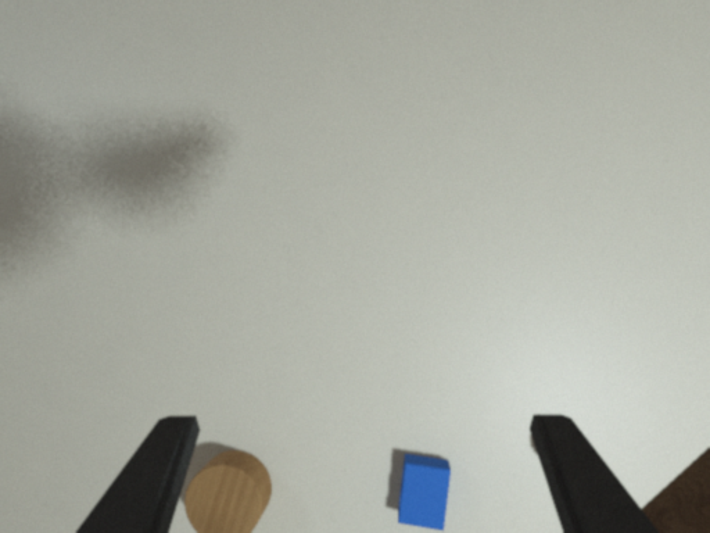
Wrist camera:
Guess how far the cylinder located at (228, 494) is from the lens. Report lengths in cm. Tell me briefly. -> Estimated at 38.7 centimeters.
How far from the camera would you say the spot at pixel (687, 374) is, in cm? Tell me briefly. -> That's 38.8 centimeters.
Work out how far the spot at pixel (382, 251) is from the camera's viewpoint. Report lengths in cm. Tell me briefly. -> It's about 41.0 centimeters away.
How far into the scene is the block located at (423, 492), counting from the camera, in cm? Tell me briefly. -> Maybe 38.5 centimeters.
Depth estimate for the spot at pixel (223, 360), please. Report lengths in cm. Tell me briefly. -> The depth is 42.2 centimeters.
